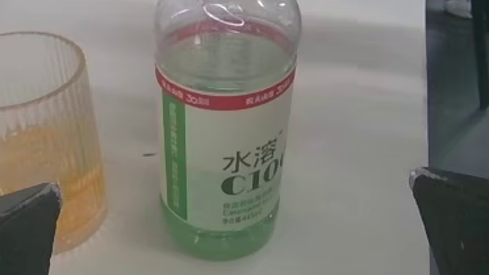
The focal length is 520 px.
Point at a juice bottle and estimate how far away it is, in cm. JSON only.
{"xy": [229, 17], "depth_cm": 18.5}
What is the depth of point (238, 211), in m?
0.227
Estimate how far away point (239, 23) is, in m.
0.185
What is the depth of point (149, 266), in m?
0.257
